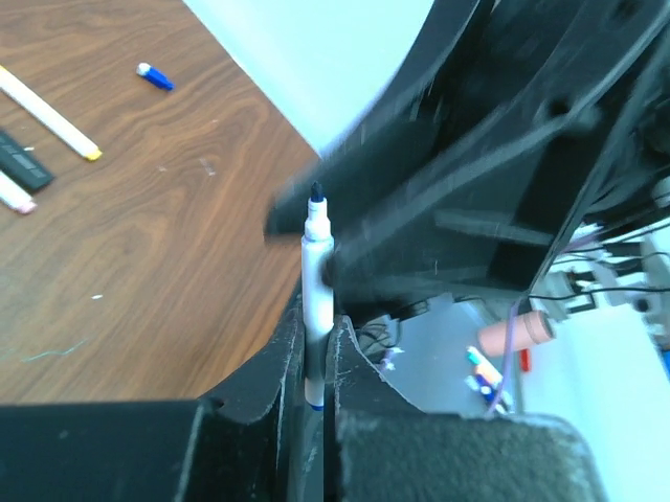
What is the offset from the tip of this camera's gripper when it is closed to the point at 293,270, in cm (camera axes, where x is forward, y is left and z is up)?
(38.5, 5.4, 0.4)

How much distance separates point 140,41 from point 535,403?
2776 mm

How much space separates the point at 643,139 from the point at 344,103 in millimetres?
562

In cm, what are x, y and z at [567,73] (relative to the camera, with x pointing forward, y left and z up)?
(11.8, -6.6, 5.3)

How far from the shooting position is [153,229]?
40.1 centimetres

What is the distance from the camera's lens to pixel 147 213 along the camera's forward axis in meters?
0.403

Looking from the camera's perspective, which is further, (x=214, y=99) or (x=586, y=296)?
(x=586, y=296)

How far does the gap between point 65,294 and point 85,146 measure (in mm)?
142

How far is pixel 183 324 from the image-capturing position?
0.384 metres

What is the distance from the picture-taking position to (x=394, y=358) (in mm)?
604

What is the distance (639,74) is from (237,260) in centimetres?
40.9

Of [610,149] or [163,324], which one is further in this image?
[163,324]

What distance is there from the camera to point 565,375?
252.7 cm

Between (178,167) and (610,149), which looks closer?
(610,149)

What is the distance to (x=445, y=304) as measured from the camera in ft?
2.668

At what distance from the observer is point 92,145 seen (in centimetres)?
37.8

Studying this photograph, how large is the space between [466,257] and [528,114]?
0.050m

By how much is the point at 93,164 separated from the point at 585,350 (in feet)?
9.496

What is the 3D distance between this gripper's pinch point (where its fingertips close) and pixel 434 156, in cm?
8.1

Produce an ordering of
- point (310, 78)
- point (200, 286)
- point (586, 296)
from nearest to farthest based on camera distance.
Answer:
point (200, 286)
point (310, 78)
point (586, 296)

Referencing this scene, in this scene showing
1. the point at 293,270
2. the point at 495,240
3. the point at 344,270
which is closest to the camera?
the point at 344,270

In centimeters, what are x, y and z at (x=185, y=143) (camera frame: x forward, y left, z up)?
(48.1, 18.5, 13.1)

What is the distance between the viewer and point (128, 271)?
0.364 m

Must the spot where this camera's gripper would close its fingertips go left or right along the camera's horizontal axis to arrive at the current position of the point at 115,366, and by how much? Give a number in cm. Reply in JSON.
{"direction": "left", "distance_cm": 17.3}

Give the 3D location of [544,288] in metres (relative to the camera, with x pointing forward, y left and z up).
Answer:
(1.352, -0.677, -0.113)

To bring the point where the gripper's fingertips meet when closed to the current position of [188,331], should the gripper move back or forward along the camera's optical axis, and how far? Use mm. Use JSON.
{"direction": "forward", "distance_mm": 237}

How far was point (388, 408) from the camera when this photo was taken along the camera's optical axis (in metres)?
0.074
